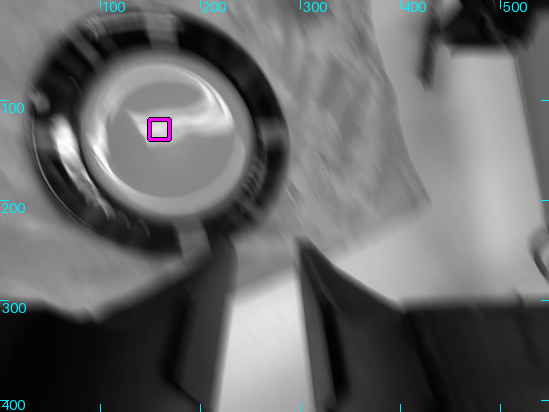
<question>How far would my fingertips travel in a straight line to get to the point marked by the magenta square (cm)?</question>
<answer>21.3 cm</answer>
